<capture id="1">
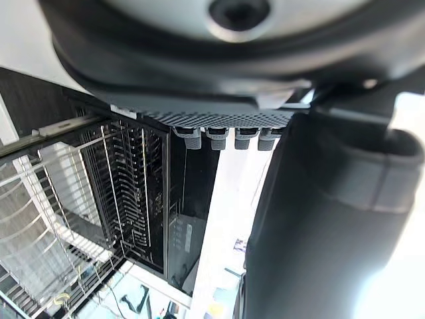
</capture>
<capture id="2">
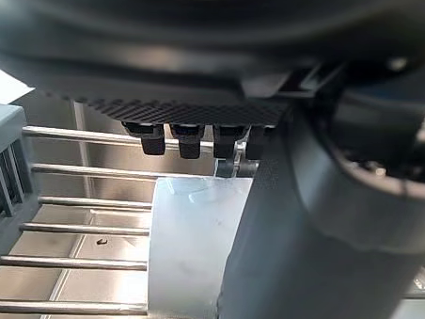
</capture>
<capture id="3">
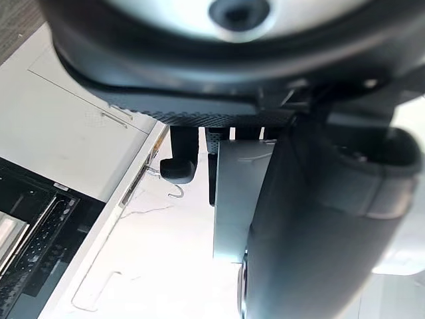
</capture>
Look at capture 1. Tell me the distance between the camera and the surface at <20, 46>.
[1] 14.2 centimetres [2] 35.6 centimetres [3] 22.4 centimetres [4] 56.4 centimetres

[2] 35.6 centimetres

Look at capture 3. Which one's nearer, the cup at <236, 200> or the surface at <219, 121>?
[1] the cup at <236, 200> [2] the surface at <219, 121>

[2] the surface at <219, 121>

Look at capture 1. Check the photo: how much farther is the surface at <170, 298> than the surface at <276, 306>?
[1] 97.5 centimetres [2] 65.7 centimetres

[2] 65.7 centimetres

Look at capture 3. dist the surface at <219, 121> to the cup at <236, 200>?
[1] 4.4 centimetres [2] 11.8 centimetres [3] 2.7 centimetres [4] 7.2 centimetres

[1] 4.4 centimetres

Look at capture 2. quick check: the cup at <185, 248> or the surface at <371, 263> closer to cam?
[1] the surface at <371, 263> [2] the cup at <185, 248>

[1] the surface at <371, 263>

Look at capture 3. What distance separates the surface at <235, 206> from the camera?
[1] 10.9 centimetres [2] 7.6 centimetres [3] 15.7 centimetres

[1] 10.9 centimetres

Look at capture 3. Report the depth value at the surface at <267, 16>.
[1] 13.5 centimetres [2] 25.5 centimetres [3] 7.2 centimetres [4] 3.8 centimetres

[4] 3.8 centimetres

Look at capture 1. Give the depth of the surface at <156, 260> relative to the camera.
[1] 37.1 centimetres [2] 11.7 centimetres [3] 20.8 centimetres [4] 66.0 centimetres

[4] 66.0 centimetres

